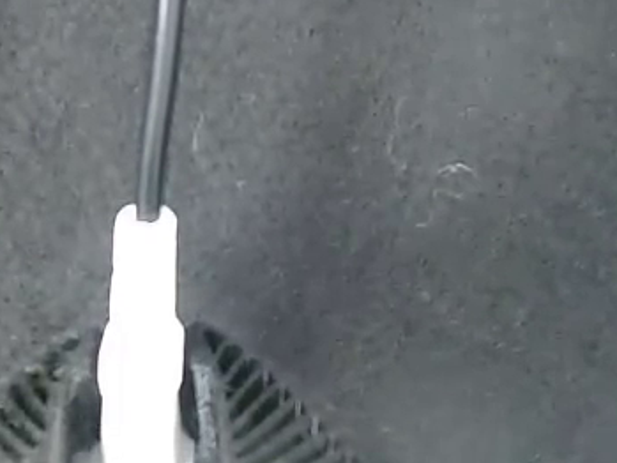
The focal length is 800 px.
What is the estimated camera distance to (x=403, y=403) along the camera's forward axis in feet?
0.515

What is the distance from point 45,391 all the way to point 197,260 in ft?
0.160

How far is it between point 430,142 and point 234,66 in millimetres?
39

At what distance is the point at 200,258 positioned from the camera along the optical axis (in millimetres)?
148

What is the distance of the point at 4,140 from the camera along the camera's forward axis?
141 mm

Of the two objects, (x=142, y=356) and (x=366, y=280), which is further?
(x=366, y=280)

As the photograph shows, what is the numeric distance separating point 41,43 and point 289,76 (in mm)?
45

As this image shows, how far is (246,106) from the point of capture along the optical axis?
0.480 ft

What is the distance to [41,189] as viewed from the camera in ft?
0.469

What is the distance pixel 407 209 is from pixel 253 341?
0.038 m

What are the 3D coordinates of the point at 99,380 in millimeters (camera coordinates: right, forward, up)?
(-30, 113, -22)

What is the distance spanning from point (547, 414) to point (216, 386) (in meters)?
0.078

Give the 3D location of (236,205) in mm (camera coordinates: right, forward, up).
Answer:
(-13, 148, 5)

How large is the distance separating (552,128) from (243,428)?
8.5cm

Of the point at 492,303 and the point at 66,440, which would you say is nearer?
the point at 66,440

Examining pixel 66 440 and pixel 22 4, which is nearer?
pixel 66 440

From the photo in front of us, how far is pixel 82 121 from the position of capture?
5.61 inches

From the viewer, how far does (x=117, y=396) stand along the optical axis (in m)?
0.112

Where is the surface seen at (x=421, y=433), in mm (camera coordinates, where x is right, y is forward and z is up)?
(21, 158, -39)

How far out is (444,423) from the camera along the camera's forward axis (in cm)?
15.8

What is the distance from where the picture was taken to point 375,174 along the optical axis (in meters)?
0.151
